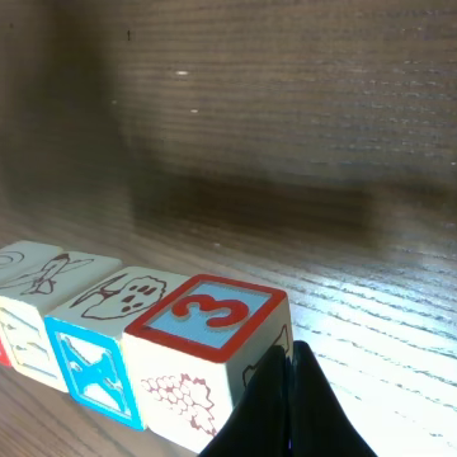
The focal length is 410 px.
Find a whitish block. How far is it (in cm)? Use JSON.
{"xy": [86, 323], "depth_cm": 10.6}
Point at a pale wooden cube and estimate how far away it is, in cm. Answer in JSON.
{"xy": [197, 342], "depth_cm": 9.2}
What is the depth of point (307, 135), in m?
0.152
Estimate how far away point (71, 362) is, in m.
0.113
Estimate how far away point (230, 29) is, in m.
0.163
